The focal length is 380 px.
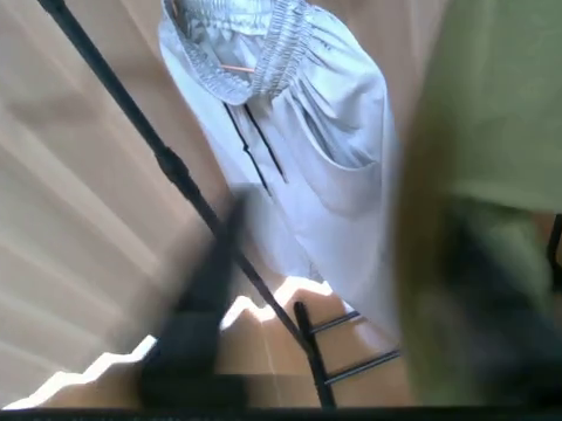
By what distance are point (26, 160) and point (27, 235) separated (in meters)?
0.206

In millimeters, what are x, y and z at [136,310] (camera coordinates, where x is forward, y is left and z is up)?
(1179, 432, -300)

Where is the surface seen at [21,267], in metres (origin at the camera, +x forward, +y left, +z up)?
(0.952, 0.617, -0.136)

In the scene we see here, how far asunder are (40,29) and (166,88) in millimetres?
203

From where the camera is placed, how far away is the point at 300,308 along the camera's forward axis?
1245 mm

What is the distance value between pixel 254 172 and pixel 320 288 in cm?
72.2

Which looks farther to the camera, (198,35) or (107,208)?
(107,208)

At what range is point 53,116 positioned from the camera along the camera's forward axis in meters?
0.721

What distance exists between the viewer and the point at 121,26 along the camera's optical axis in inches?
25.22

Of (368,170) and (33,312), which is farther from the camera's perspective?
(33,312)

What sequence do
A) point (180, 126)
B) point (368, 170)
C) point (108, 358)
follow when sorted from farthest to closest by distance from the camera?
point (108, 358) → point (180, 126) → point (368, 170)

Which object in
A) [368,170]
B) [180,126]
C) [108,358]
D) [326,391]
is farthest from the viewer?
[108,358]

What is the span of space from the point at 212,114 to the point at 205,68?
0.090 m

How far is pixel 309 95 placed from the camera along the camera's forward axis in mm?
423

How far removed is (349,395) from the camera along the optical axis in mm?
1027

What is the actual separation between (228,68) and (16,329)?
1024 mm

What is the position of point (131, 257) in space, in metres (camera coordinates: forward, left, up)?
(1.031, 0.390, -0.124)

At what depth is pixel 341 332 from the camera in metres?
1.143

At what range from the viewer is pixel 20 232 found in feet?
2.892

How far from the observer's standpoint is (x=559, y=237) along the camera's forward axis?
961mm

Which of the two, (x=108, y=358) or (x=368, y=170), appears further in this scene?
(x=108, y=358)

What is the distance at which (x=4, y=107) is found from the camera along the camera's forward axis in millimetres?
693

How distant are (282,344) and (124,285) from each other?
49.3 cm
